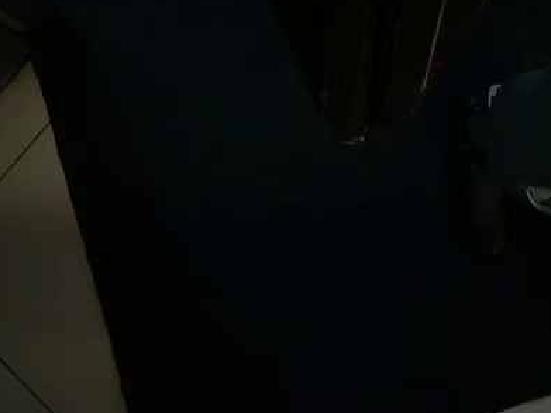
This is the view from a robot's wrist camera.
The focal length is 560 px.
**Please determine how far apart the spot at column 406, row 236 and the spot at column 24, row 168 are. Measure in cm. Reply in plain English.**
Going straight from the spot at column 406, row 236 to the spot at column 24, row 168 covers 52.7 cm.

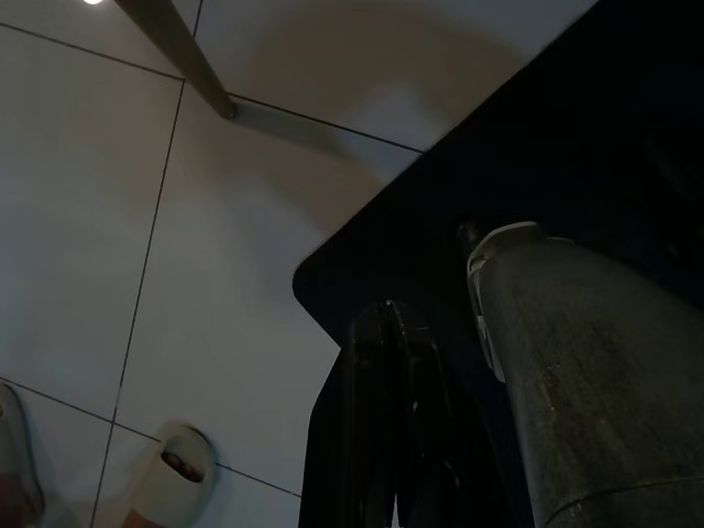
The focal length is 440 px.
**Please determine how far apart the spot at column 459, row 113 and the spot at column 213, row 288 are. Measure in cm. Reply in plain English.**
Going straight from the spot at column 459, row 113 to the spot at column 213, row 288 covers 40.4 cm.

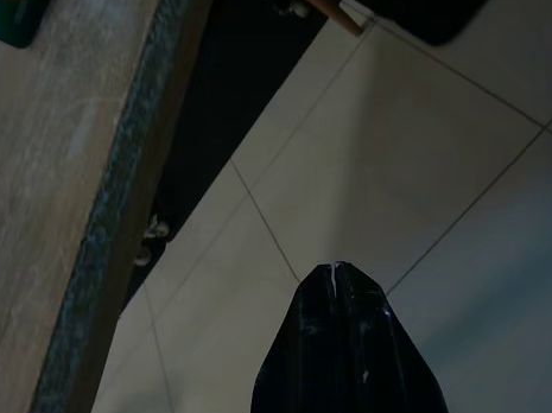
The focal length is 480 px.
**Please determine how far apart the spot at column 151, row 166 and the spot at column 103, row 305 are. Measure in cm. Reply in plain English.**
Going straight from the spot at column 151, row 166 to the spot at column 103, row 305 covers 6.7 cm.

